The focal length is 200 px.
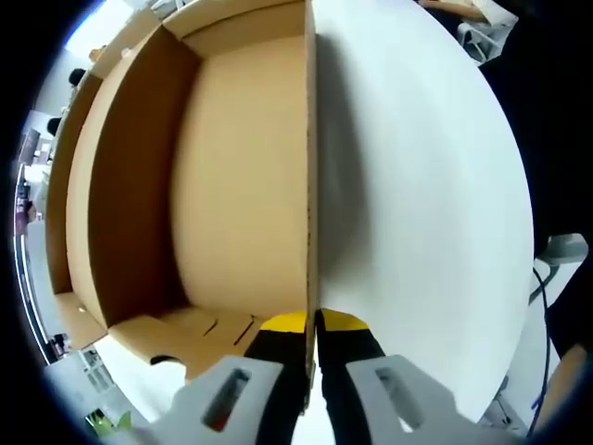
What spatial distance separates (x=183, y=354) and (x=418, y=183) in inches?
8.01

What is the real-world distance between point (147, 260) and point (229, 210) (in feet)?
0.33

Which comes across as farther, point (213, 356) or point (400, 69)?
point (400, 69)

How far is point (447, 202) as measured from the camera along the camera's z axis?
0.13 metres

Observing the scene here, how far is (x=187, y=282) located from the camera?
0.502 ft

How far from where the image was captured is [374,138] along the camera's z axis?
0.449ft

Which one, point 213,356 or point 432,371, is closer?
point 213,356

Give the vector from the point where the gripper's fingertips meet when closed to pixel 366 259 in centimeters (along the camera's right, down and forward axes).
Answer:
(4.4, -2.5, 1.5)

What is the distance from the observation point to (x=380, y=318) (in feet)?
0.46

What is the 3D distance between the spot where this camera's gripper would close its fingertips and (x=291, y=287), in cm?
2.3

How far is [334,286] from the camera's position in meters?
0.14

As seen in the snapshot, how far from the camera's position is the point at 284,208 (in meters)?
0.14

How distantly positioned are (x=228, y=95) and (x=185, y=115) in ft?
0.18

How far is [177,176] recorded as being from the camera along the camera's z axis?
6.01 inches

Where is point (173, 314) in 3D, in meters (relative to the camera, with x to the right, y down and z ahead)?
(-0.121, 0.080, 0.127)

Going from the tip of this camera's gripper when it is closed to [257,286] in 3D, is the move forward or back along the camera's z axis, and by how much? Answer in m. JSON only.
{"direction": "forward", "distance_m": 0.022}

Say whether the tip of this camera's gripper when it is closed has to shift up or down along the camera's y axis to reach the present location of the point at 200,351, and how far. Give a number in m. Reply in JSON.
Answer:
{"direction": "down", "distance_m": 0.029}

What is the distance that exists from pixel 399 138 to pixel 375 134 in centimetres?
2.0

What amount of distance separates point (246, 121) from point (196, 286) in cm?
15.4

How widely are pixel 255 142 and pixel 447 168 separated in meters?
0.16

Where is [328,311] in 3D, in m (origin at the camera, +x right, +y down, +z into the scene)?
(0.010, 0.049, 0.100)

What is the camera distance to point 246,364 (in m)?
0.05

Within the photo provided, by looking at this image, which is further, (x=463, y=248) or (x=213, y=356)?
(x=463, y=248)

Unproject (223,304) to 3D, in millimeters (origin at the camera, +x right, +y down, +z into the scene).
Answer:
(-77, 71, 149)

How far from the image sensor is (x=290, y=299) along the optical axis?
0.474ft
